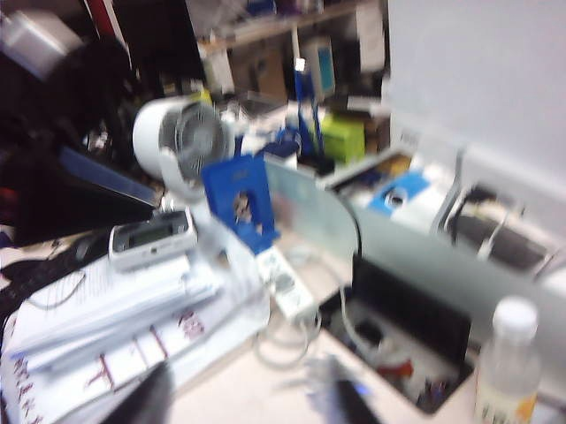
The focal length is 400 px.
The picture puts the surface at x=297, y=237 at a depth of 37.3 in.
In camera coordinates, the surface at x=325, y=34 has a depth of 176.8 in.
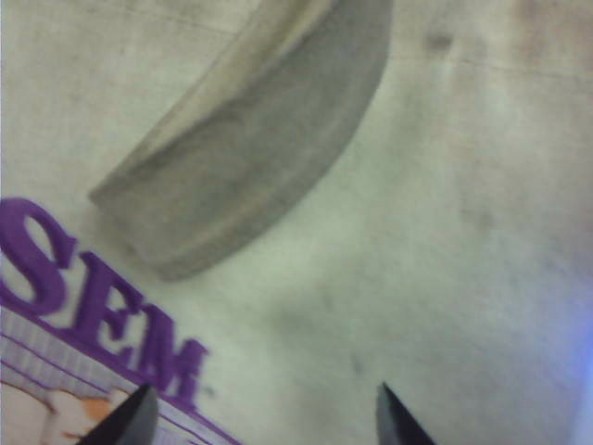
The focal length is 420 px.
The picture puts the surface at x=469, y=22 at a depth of 5.6 in.
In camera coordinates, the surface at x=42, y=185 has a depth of 5.4 in.
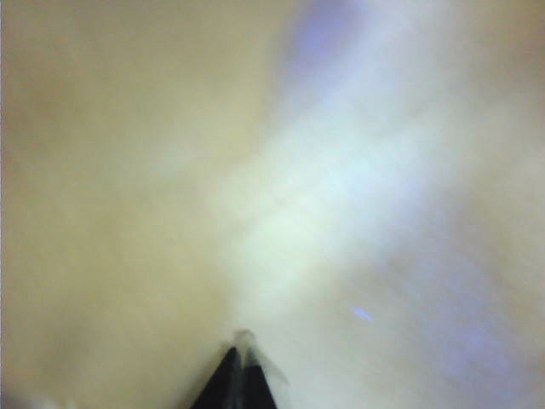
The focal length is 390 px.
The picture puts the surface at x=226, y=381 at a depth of 3.2 in.
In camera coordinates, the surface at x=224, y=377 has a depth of 3.2 in.
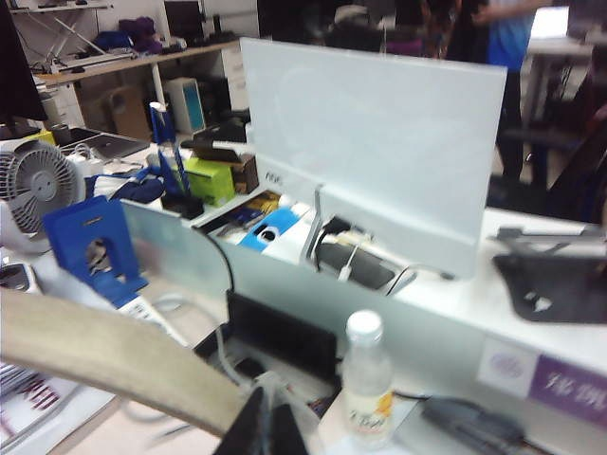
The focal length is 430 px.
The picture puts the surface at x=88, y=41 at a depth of 149.7 in.
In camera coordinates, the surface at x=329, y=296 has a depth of 26.5 in.
